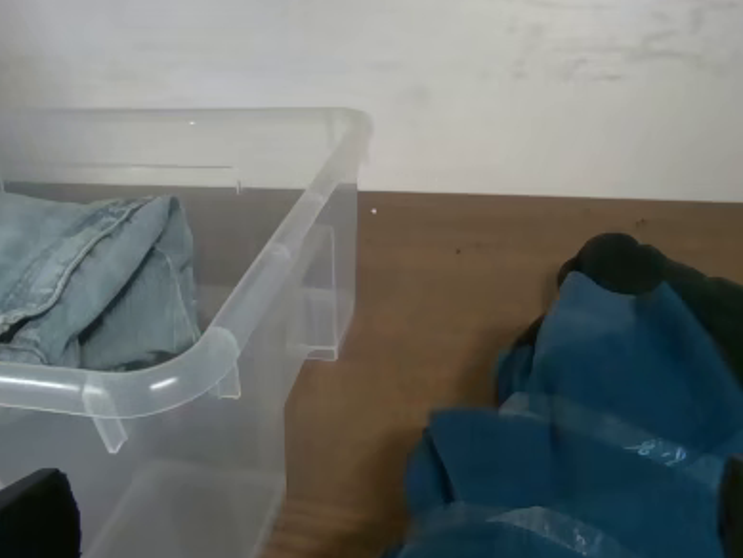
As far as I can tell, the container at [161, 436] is 20.2 centimetres from the camera.
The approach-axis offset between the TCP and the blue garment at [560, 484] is 10.0 centimetres.
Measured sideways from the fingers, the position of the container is 6.9 centimetres to the left.
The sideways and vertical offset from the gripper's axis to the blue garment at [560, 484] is 6.8 centimetres to the right and 9.0 centimetres down.
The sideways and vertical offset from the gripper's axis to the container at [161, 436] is 6.9 centimetres to the left and 6.1 centimetres down.
